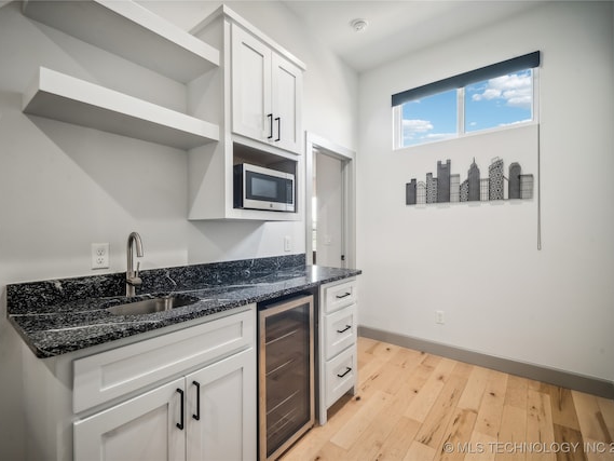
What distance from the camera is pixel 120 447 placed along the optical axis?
0.91 m

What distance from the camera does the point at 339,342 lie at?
2005mm

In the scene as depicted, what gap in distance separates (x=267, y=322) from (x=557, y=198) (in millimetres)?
2480

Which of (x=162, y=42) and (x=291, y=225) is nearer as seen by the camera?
(x=162, y=42)

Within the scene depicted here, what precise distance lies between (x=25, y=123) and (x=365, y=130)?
2.97 meters

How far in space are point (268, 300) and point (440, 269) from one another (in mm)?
2069

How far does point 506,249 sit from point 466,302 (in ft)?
1.95

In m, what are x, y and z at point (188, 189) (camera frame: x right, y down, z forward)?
(-0.72, -0.25, 1.72)

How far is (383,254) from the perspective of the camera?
326 cm

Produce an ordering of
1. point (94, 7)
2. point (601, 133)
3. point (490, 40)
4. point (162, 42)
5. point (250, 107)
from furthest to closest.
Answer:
point (490, 40) → point (601, 133) → point (250, 107) → point (162, 42) → point (94, 7)

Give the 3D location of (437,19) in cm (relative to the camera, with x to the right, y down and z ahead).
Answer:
(114, -186, 260)

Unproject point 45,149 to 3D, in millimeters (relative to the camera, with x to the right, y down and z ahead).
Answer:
(-1116, -345, 1190)

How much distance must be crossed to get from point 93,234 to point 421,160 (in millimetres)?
2828

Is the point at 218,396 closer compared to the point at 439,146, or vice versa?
the point at 218,396

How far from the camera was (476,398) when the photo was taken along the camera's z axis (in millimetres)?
2182

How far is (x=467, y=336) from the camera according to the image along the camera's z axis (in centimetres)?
277

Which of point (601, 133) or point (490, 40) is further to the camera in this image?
point (490, 40)

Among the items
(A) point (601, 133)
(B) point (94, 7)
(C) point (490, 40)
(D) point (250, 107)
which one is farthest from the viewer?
(C) point (490, 40)

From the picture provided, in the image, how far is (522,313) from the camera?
2539 mm

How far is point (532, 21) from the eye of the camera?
97.6 inches

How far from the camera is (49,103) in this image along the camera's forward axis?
3.51 feet

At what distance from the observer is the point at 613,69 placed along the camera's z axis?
7.20ft

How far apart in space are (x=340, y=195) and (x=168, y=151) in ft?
6.69
